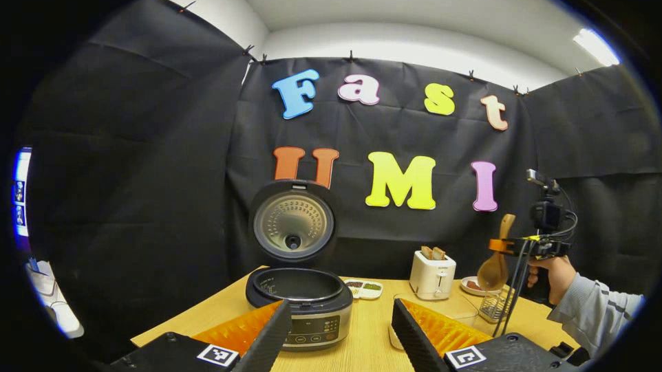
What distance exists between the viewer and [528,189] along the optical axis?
0.806 meters

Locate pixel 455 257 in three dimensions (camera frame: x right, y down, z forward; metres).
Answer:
(0.581, 0.374, 0.862)

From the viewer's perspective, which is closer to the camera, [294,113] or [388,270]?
[388,270]

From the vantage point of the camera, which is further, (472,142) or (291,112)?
(291,112)

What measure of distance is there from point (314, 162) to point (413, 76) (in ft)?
2.587

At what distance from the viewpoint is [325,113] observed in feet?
3.505

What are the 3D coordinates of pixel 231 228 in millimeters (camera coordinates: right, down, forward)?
(-510, 233, 1020)

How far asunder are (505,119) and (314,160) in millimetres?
1078

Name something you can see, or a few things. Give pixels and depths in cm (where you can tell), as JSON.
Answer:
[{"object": "chopstick holder", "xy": [495, 305]}, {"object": "rice cooker", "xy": [301, 301], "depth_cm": 35.3}, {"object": "lid", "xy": [292, 221], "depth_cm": 54.5}]

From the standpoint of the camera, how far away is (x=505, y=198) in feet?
2.761

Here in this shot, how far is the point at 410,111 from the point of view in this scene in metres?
1.020

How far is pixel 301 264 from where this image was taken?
20.99 inches

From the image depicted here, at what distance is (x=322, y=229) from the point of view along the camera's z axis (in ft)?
1.806

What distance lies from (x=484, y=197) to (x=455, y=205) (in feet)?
0.524

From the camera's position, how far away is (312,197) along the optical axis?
1.689ft

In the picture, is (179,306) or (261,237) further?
(179,306)

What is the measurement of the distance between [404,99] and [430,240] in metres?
0.821

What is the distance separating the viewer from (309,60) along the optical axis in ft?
3.685
